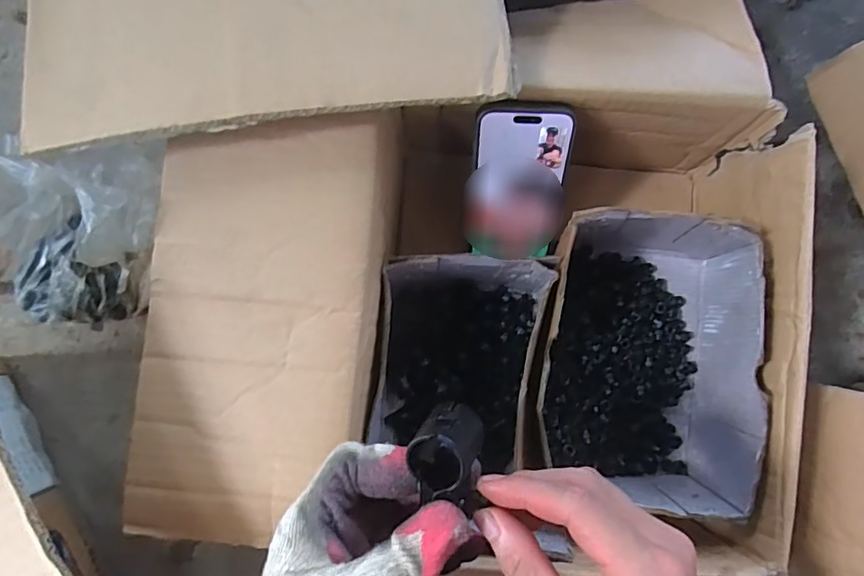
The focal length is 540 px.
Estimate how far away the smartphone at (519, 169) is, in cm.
41.8
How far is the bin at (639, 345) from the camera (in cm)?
42.3
